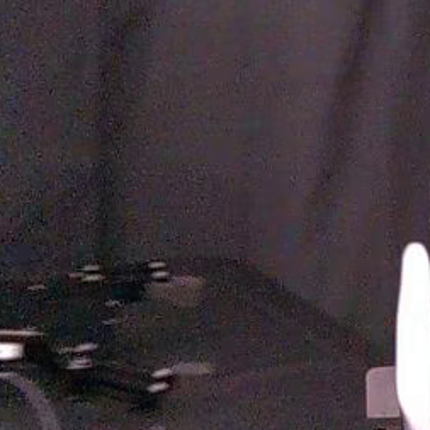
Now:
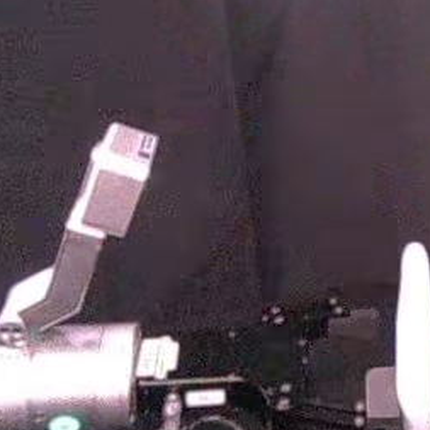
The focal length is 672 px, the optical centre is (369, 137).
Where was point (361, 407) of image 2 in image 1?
[165, 375]
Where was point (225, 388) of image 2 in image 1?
[19, 342]
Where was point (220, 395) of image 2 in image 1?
[11, 349]
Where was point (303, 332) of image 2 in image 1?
[115, 292]
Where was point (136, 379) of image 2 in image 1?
out of view
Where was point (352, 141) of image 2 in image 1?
[216, 111]
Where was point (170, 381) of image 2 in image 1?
out of view
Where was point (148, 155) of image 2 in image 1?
out of view
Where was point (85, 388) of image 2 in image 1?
out of view
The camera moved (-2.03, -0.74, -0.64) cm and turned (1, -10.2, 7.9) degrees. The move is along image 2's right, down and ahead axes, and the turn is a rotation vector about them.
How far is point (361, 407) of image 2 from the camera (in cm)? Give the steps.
In image 1: (165, 375)
Lens distortion: small
Without the rotation = (165, 375) rotated by (-1, 10.2, -7.9) degrees = (323, 397)
Shift in x = 323 − 361 = -38 px
Pixels from centre = 323 − 369 = -46 px
Depth = (focal length × move right − pixels from centre × move ahead) / shift = (672 × (-2.03) − (-46) × (-0.64)) / (-38) = (-1364.16 − 29.44) / (-38) = -1393.6 / (-38) = 36.7 cm
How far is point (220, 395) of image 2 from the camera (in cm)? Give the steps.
In image 1: (11, 349)
Lens distortion: small
Without the rotation = (11, 349) rotated by (-1, 10.2, -7.9) degrees = (181, 383)
Shift in x = 181 − 220 = -39 px
Pixels from centre = 181 − 369 = -188 px
Depth = (focal length × move right − pixels from centre × move ahead) / shift = (672 × (-2.03) − (-188) × (-0.64)) / (-39) = (-1364.16 − 120.32) / (-39) = -1484.48 / (-39) = 38.1 cm
